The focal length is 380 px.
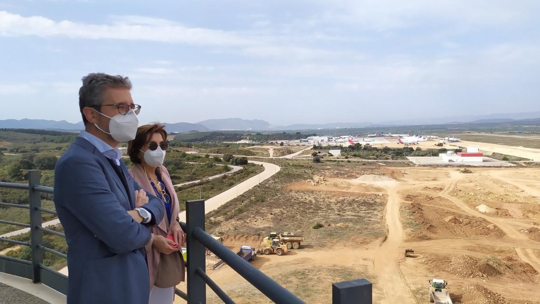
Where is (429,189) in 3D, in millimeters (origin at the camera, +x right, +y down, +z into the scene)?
(16362, 3814, 38945)

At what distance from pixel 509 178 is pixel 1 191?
4878cm

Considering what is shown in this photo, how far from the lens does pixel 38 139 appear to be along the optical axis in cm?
5619

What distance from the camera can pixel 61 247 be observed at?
28.3 ft

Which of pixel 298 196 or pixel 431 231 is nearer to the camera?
pixel 431 231

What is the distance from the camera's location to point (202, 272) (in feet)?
7.10

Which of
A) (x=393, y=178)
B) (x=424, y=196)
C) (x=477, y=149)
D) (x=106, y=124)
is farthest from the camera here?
(x=477, y=149)

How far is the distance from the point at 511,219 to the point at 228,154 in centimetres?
5550

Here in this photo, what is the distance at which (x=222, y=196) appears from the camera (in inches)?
1482

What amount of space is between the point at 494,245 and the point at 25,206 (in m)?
23.6

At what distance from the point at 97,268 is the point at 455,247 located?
2256cm

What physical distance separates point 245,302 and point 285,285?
245 cm

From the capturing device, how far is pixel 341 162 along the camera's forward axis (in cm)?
6908

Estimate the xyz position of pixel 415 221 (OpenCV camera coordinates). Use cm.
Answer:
(1022, 488, 2664)

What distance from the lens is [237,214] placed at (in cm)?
3027

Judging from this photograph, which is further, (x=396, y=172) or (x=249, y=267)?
(x=396, y=172)

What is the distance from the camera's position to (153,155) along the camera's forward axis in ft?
8.06

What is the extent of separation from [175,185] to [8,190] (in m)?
30.0

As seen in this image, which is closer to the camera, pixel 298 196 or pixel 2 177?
pixel 2 177

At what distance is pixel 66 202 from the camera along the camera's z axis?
162cm

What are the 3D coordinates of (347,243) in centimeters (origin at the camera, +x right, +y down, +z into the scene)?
(449, 530, 2197)

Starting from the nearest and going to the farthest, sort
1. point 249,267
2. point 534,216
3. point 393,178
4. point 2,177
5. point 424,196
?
point 249,267 < point 2,177 < point 534,216 < point 424,196 < point 393,178

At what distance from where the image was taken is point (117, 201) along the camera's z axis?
1659 mm
